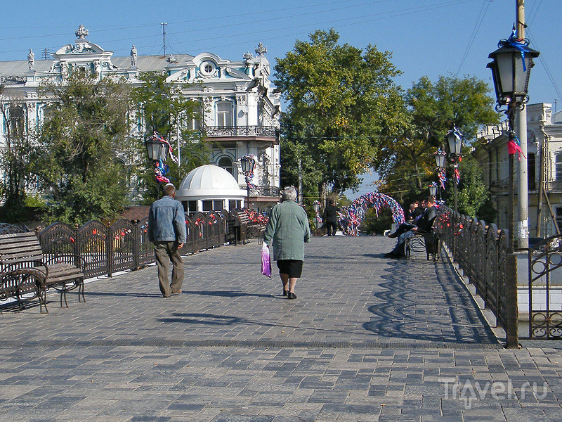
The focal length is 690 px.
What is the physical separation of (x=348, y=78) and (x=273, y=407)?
46867 millimetres

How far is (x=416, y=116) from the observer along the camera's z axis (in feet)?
192

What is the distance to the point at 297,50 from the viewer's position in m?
51.4

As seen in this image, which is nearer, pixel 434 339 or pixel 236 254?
pixel 434 339

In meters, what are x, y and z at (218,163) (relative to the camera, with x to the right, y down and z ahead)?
(-4.78, -3.65, 53.31)

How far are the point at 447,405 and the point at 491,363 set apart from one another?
143 cm

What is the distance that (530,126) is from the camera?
164 ft

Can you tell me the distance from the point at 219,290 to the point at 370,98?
40.1 metres

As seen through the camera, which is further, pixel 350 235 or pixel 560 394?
pixel 350 235

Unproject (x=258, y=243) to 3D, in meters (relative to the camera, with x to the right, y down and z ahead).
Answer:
(-0.89, 1.24, 26.89)

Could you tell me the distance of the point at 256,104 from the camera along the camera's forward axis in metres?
52.5

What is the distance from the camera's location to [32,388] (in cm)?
568

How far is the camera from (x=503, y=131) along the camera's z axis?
171ft

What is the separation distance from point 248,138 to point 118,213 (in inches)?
627

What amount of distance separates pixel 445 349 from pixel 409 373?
1129 millimetres

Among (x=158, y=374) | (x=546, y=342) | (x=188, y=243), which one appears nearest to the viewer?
(x=158, y=374)

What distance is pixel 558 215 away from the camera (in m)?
49.8

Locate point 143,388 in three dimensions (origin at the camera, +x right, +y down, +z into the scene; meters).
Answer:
(-1.11, 1.44, 5.61)

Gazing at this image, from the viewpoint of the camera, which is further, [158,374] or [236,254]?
[236,254]

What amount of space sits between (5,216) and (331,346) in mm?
39359

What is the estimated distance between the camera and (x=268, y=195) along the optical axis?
5375cm

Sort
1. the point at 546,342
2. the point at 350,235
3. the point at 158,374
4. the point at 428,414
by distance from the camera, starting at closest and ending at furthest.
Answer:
the point at 428,414
the point at 158,374
the point at 546,342
the point at 350,235

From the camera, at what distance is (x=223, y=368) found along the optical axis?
632 cm
